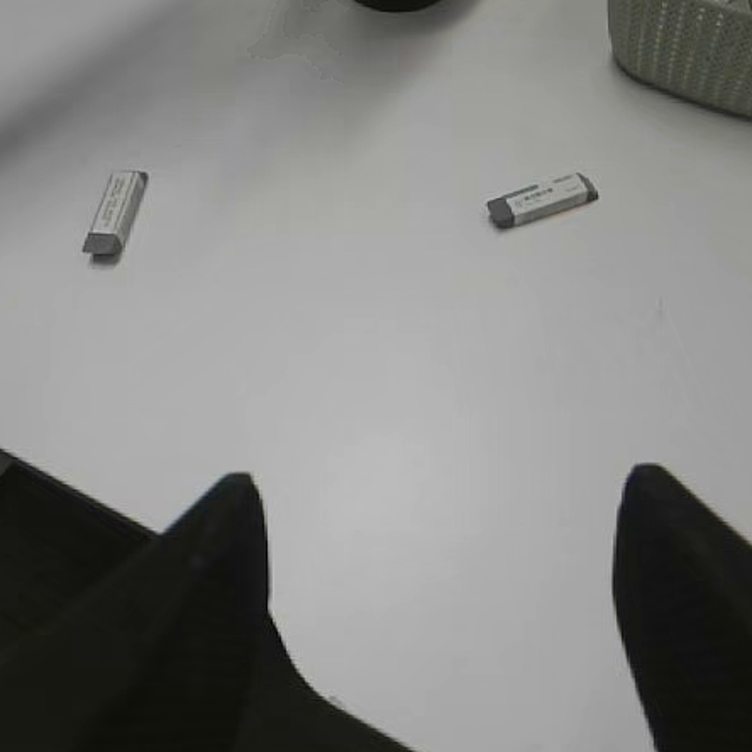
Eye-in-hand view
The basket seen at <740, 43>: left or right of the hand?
right
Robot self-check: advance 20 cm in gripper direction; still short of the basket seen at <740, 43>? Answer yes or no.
yes
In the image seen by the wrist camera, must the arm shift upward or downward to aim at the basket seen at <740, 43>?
up
